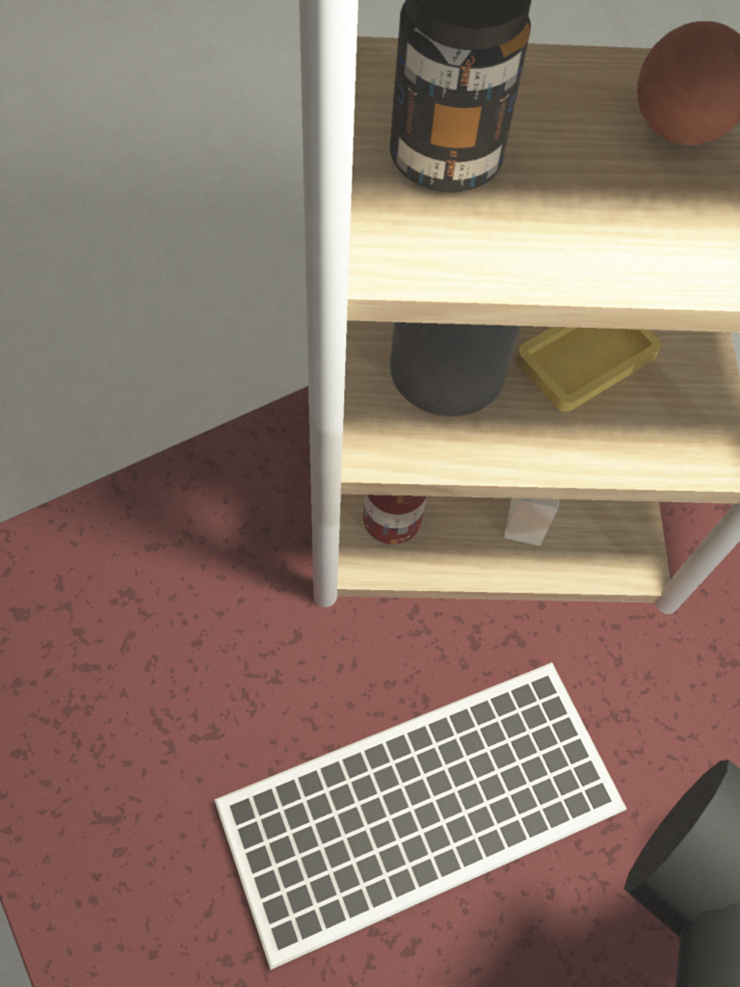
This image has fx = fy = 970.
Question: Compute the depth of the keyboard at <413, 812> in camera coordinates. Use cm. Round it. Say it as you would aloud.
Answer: seventy-six centimetres

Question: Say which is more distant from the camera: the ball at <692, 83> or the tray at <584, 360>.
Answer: the tray

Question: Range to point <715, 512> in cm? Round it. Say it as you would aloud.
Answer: ninety-one centimetres

